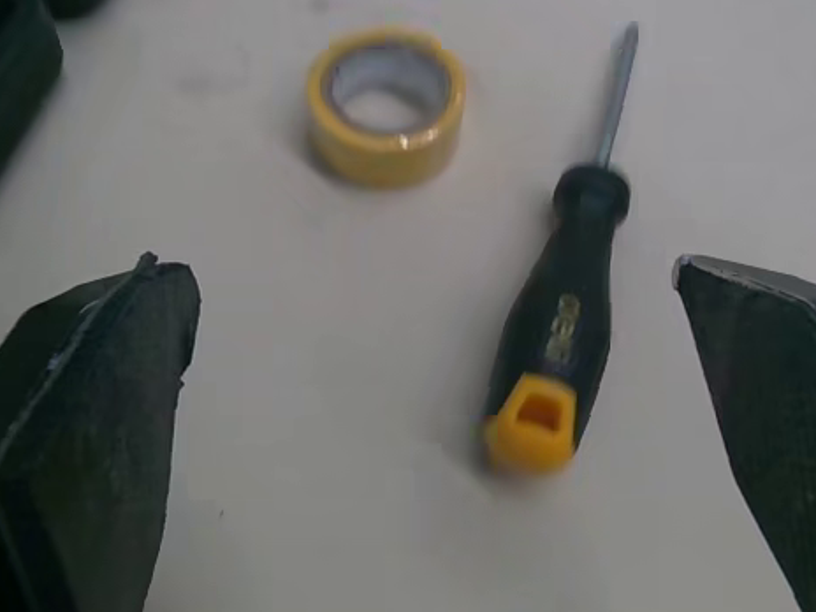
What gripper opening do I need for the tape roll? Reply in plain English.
Approximately 4.3 centimeters.

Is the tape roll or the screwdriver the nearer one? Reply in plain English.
Closer: the screwdriver

